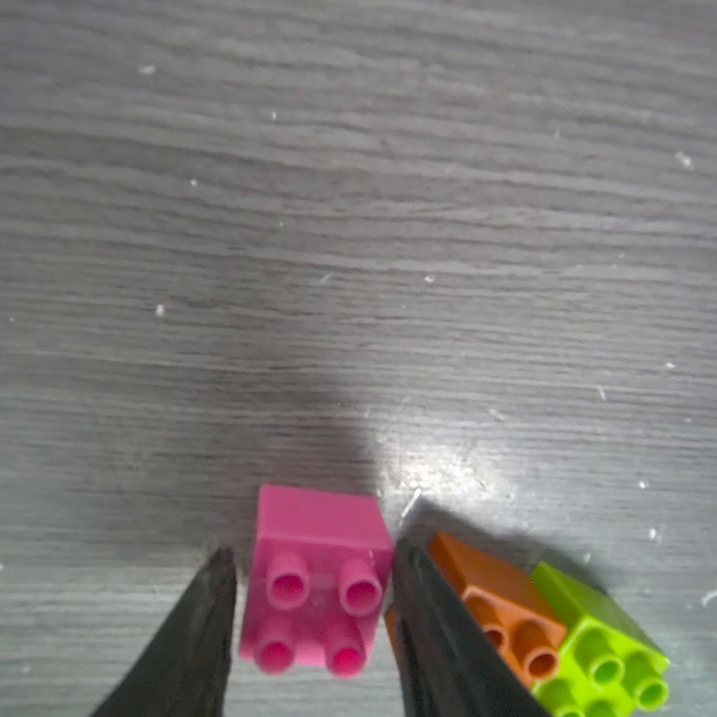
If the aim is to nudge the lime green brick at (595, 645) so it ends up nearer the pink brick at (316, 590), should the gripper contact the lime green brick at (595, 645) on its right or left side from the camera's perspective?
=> Right.
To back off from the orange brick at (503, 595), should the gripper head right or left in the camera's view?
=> Left.
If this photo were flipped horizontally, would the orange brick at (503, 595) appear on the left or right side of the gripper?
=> Left.
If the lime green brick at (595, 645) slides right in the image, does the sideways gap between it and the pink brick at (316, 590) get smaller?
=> No.
